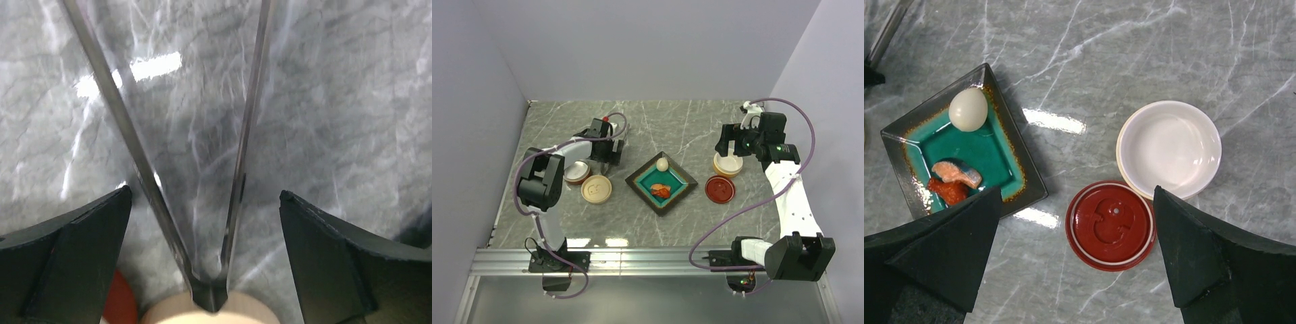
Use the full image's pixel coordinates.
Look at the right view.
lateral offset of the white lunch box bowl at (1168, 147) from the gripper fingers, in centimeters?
10.8cm to the right
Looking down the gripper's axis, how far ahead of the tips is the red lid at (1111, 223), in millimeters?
81mm
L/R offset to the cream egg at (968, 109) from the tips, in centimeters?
14.9cm to the left
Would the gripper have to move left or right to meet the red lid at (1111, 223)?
right
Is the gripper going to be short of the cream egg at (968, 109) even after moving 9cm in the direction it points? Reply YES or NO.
YES
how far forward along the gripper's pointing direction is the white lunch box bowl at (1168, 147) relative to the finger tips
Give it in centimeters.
14.3cm
